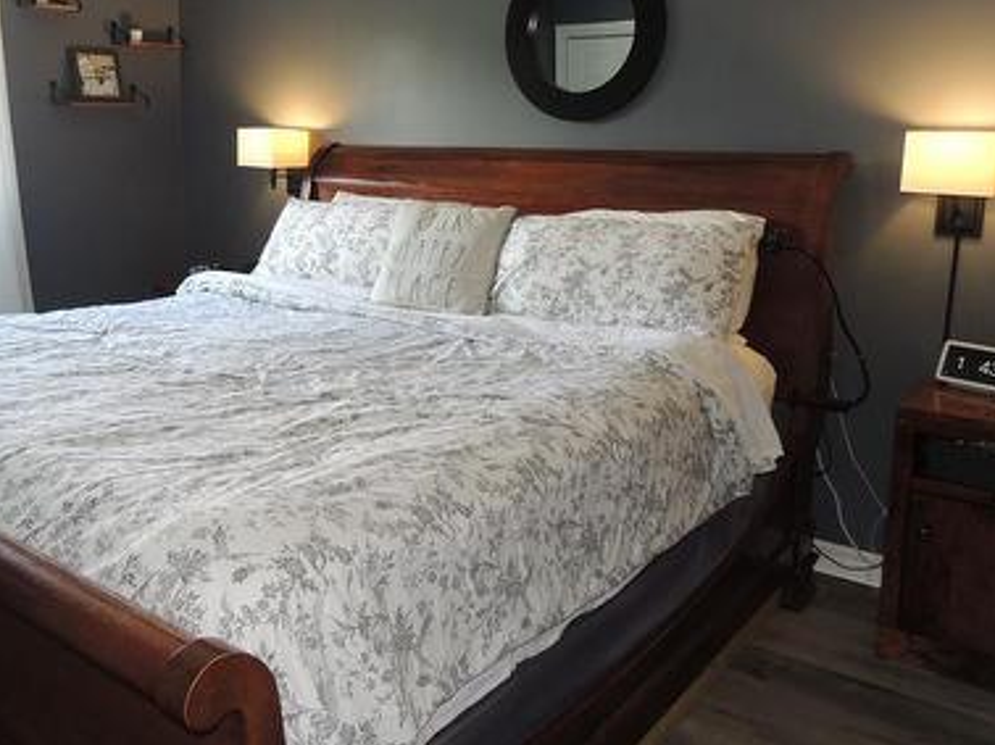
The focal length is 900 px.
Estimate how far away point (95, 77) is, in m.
4.086
